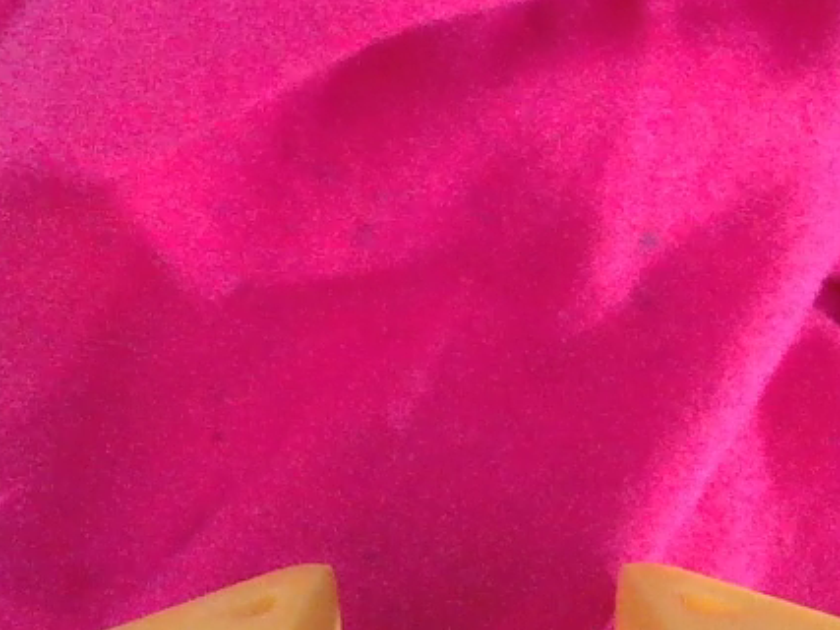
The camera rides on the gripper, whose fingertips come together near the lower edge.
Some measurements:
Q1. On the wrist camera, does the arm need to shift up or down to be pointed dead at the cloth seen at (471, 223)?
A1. Up.

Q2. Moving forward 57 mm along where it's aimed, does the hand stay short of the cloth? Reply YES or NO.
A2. NO.

